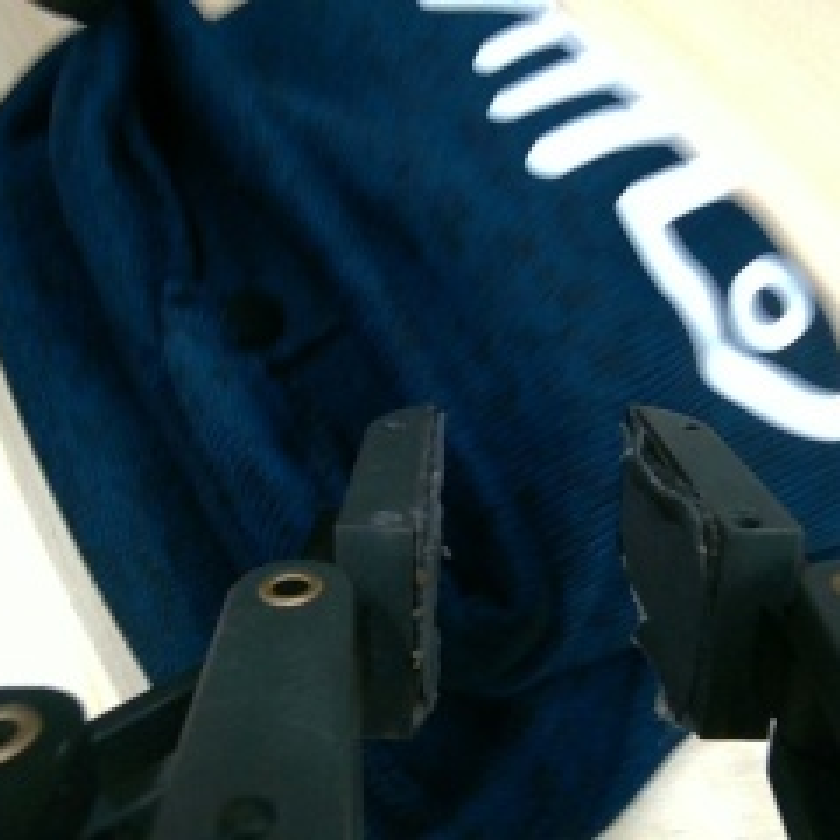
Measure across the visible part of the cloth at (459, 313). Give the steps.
True size: about 15.0 cm
Opposite edges: (124, 627), (663, 122)
Apparent size = sqrt((663 - 124)^2 + (627 - 122)^2) = 739 px
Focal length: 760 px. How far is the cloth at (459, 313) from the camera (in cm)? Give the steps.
Depth = focal length * true size / apparent size = 760 * 15.0 / 739 = 15.4 cm
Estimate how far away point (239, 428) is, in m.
0.128
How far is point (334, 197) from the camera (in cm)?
14.7
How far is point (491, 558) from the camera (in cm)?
11.9
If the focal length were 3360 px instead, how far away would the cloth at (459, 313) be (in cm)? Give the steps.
Depth = focal length * true size / apparent size = 3360 * 15.0 / 739 = 68.2 cm
